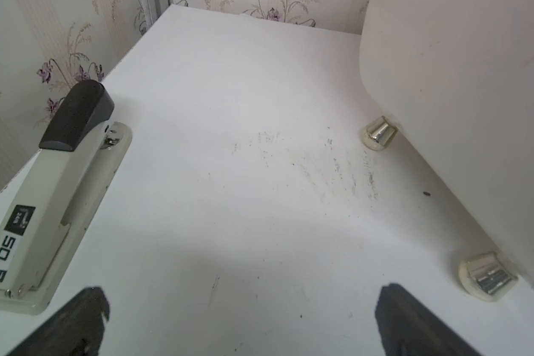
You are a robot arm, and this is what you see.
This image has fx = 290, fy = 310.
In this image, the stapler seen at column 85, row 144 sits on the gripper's left.
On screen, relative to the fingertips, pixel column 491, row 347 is lower.
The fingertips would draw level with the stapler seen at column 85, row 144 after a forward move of 0.122 metres.
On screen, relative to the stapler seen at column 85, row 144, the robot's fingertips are lower.
